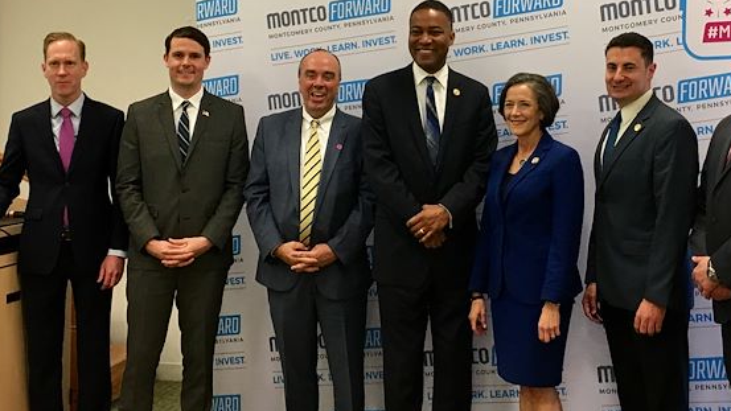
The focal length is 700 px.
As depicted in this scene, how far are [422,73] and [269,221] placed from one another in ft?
2.97

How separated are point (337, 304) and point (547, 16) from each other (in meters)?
1.58

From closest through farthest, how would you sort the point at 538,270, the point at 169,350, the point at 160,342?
the point at 538,270, the point at 160,342, the point at 169,350

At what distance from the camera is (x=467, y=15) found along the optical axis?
3216 millimetres

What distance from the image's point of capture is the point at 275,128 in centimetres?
312

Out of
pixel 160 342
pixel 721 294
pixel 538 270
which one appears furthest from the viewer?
pixel 160 342

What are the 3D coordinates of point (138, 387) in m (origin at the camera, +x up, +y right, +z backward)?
(-0.78, -0.97, -3.09)

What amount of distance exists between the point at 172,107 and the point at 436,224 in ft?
4.20

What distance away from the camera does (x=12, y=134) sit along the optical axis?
309cm

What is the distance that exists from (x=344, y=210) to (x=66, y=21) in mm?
2653

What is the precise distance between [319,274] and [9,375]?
136 centimetres

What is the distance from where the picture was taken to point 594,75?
3.07m

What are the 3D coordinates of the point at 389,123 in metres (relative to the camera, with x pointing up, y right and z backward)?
(0.34, 0.10, -2.89)

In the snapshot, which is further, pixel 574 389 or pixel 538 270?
pixel 574 389

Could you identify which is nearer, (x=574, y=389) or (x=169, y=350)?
(x=574, y=389)

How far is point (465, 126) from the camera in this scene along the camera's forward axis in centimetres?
284

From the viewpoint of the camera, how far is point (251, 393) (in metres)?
3.59

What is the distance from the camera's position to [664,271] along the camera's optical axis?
94.7 inches

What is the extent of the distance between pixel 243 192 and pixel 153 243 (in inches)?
17.0

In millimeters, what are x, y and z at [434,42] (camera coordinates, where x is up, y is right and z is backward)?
(669, 283, -2865)

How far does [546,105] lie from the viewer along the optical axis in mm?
2656

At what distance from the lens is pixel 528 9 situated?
313 centimetres

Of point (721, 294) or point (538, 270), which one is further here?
point (538, 270)
